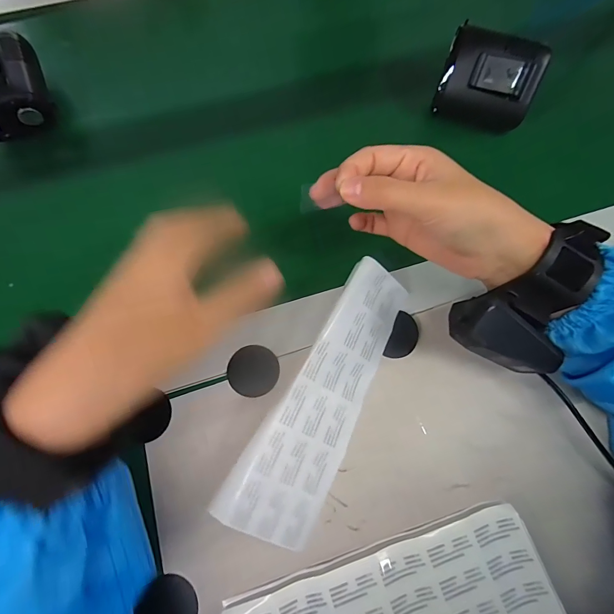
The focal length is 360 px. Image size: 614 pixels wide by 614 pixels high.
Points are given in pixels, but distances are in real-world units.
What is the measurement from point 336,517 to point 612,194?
4.245 feet

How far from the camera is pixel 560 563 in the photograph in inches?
9.27

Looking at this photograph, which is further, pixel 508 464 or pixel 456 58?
pixel 456 58

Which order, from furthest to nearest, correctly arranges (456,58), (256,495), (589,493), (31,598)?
(456,58), (589,493), (256,495), (31,598)

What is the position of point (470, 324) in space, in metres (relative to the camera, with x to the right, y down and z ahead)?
(0.097, 0.010, 0.214)

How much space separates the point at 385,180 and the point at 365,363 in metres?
0.129

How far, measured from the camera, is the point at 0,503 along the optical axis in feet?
0.421

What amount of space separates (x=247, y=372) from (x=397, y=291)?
0.130m

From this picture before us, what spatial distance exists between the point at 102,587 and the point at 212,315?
5.05 inches

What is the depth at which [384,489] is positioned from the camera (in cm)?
24.6

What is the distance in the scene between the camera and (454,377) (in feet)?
0.863

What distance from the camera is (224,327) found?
180mm

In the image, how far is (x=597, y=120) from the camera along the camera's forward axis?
101.7 centimetres

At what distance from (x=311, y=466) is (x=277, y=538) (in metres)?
0.046

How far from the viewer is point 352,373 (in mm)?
257

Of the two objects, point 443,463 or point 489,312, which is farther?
point 443,463

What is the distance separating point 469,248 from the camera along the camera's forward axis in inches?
8.26

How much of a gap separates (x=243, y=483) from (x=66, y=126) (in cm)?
38.3

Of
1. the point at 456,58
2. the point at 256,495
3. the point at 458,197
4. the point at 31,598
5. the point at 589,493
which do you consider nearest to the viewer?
the point at 31,598

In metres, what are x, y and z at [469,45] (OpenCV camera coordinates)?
(0.138, -0.223, 0.306)

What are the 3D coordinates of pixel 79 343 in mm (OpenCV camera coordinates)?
(-91, 14, 143)

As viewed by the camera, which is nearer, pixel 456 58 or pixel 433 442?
pixel 433 442

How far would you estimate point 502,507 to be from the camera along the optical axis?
0.233 meters
